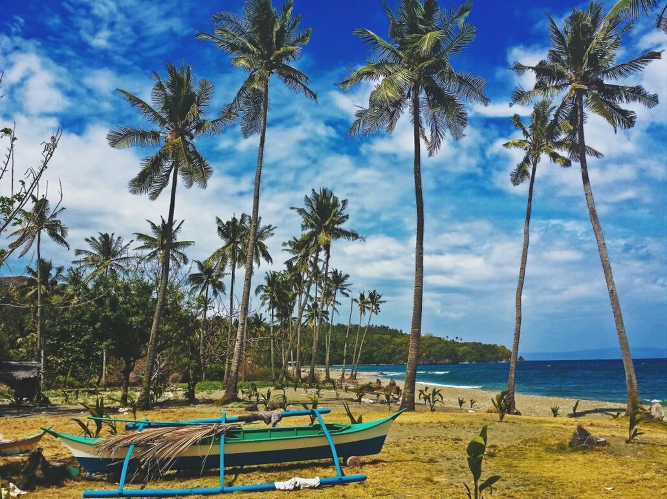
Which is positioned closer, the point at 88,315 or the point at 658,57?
the point at 658,57

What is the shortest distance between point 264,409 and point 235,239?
2082 cm

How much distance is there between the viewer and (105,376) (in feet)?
125

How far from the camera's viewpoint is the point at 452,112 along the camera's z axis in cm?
1839

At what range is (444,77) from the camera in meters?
18.2

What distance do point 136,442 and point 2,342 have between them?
1668 centimetres

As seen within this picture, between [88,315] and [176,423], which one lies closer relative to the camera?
[176,423]

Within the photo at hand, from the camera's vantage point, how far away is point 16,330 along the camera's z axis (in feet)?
119

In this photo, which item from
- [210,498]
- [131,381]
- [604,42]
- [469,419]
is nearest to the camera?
[210,498]

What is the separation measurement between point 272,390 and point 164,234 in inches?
561

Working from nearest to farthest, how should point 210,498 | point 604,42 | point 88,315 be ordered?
point 210,498
point 604,42
point 88,315

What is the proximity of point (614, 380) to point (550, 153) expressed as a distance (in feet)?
186

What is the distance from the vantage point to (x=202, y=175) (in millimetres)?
22359

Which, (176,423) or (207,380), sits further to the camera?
(207,380)

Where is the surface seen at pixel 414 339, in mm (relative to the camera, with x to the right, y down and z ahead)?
(3016, 3342, 17250)

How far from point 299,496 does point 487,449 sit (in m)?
5.23

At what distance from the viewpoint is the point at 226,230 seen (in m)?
37.4

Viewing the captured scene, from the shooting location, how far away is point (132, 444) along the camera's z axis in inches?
293

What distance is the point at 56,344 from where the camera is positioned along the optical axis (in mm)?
26719

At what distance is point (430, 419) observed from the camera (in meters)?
15.2

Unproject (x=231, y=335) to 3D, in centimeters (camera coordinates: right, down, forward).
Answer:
(-700, 591, 3186)

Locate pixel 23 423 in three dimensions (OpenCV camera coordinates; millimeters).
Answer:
(-10056, 5637, 15008)

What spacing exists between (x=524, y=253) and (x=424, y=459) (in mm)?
15156
